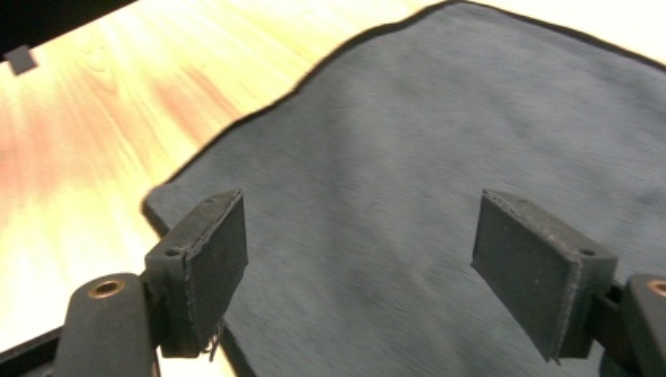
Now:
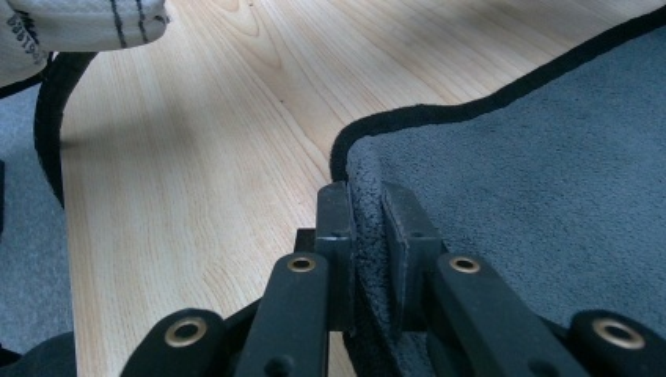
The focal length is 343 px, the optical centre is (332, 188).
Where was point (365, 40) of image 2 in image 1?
[178, 66]
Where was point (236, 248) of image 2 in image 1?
[66, 211]
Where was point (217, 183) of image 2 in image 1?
[59, 174]
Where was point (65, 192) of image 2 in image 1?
out of view
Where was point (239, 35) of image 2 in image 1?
[90, 71]
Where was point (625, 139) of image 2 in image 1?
[309, 111]
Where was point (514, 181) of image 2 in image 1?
[238, 145]
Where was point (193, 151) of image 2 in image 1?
[45, 157]
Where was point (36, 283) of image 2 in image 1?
out of view
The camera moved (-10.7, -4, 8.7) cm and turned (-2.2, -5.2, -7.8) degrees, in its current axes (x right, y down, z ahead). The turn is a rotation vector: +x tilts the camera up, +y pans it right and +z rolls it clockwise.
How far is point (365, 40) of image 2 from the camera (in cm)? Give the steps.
Same point in image 1: (178, 66)
Lens distortion: small
With the camera's turn undone = (178, 66) rotated by (2.2, 5.2, 7.8) degrees = (230, 38)
Shift in x = 230 − 365 = -135 px
Pixels from centre = 230 − 332 = -102 px
Depth = (focal length × move right − pixels from centre × move ahead) ÷ shift = (343 × (-10.7) − (-102) × 8.7) ÷ (-135) = (-3670.1 − (-887.4)) ÷ (-135) = -2782.7 ÷ (-135) = 20.6 cm
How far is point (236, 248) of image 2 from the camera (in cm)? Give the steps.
Same point in image 1: (66, 211)
Lens distortion: small
With the camera's turn undone = (66, 211) rotated by (2.2, 5.2, 7.8) degrees = (113, 165)
Shift in x = 113 − 236 = -123 px
Pixels from centre = 113 − 332 = -219 px
Depth = (focal length × move right − pixels from centre × move ahead) ÷ shift = (343 × (-10.7) − (-219) × 8.7) ÷ (-123) = (-3670.1 − (-1905.3)) ÷ (-123) = -1764.8 ÷ (-123) = 14.3 cm
